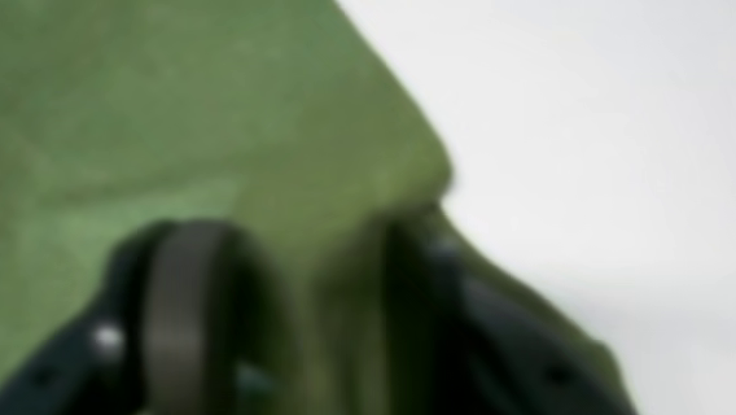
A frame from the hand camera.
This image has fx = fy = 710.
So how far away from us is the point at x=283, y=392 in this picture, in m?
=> Roughly 0.113 m.
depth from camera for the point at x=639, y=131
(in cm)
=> The camera is 14.2 cm from the point at x=639, y=131.
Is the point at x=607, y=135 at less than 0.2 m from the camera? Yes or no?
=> Yes
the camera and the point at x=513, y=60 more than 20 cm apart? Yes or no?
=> No
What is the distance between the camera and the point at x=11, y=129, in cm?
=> 15.3 cm.
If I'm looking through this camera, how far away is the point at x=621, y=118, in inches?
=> I'd say 5.6 in.
